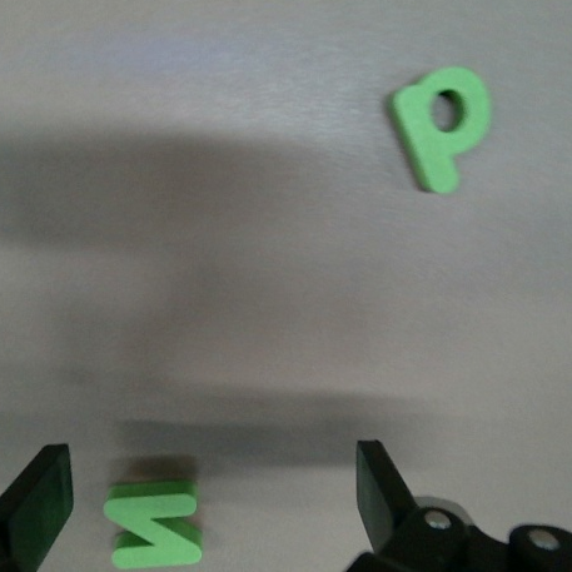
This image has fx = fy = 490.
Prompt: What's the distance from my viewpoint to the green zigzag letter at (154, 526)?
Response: Maybe 0.164 metres.

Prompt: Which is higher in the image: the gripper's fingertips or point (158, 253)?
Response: In the image, point (158, 253) appears higher than the gripper's fingertips.

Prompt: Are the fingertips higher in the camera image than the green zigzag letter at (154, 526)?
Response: Yes.

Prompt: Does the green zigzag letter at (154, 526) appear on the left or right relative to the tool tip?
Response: Left for the green zigzag letter at (154, 526).

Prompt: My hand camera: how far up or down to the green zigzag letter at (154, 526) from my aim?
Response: The green zigzag letter at (154, 526) is 0.026 metres down.

